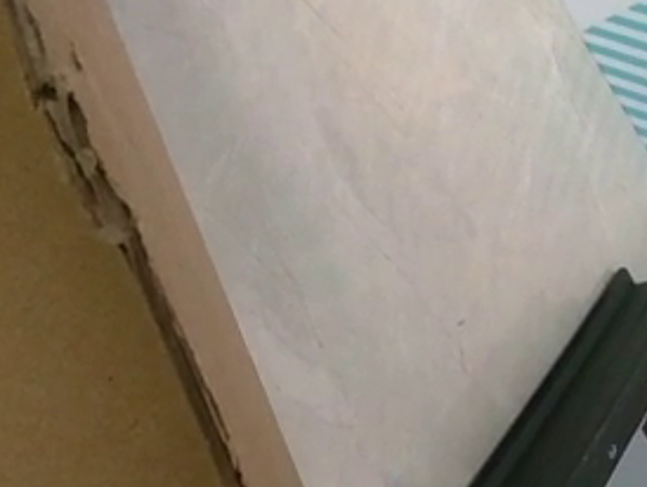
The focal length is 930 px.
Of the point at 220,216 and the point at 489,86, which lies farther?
the point at 489,86

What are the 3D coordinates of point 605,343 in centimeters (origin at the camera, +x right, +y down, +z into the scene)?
(11.6, 4.1, 38.3)

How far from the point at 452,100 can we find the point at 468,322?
0.303 ft

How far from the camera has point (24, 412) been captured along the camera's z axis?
0.166 m

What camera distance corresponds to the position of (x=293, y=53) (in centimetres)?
33.1

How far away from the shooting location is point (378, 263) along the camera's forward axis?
0.333 metres

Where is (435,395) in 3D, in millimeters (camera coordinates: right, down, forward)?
(40, 55, 334)

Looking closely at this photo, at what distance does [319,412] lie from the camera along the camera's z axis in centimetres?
29.9

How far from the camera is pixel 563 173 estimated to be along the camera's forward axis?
42.1 centimetres

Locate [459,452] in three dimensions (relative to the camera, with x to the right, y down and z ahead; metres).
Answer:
(0.049, 0.076, 0.335)

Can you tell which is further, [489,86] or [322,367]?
[489,86]

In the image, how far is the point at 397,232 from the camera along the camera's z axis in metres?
0.343

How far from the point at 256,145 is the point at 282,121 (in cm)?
1.6

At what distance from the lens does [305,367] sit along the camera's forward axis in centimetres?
30.0

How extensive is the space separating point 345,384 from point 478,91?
0.152 m

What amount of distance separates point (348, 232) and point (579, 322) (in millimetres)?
132

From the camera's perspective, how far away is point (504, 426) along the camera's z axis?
0.354 m

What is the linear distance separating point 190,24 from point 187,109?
3.1cm

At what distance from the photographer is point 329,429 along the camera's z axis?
0.299 m

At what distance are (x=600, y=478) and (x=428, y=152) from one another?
13.7 centimetres
